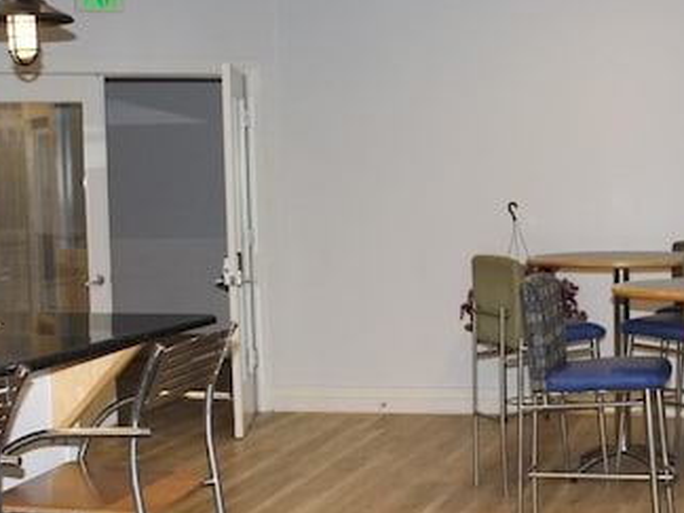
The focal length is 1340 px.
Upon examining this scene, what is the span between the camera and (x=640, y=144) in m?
7.50

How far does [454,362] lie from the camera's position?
787 centimetres

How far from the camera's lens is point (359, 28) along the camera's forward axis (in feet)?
26.0

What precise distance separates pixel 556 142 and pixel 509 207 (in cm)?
46

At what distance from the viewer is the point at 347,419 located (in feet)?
25.6

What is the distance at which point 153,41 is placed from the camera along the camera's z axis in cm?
789

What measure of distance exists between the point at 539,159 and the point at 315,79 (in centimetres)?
142

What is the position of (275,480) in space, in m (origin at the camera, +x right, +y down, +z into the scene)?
(-0.31, 1.05, 6.30)

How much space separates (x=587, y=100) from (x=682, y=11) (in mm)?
723

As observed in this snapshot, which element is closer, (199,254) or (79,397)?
(79,397)

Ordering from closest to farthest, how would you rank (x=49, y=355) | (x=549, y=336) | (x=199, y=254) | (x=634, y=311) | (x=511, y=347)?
(x=49, y=355) < (x=549, y=336) < (x=511, y=347) < (x=634, y=311) < (x=199, y=254)

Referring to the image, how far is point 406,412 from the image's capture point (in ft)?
26.0

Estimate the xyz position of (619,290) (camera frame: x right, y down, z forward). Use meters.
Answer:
(0.96, 0.12, 4.55)

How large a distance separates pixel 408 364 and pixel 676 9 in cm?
258

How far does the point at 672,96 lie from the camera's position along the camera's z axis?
24.4ft

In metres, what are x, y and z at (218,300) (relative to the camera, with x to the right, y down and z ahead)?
(-0.96, 0.35, 10.52)

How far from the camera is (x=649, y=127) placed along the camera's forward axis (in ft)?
24.6

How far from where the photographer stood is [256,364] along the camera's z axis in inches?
312

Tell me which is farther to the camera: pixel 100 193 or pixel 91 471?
pixel 100 193

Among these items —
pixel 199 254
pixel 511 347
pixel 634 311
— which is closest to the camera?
pixel 511 347

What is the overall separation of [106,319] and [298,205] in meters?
4.23

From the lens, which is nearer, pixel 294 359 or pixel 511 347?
pixel 511 347

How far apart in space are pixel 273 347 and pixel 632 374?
388 centimetres
